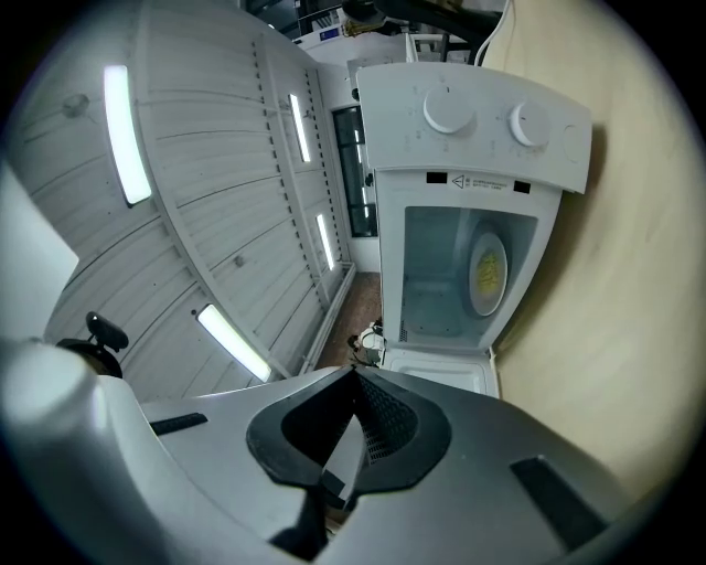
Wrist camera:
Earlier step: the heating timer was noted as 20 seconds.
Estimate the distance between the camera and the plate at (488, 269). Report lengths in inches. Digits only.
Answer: 10.3
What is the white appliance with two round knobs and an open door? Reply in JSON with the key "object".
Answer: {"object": "microwave"}
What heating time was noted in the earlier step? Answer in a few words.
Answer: 20 seconds
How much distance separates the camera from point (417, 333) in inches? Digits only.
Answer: 14.0
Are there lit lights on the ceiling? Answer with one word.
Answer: Yes
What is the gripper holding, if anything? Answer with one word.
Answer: Nothing
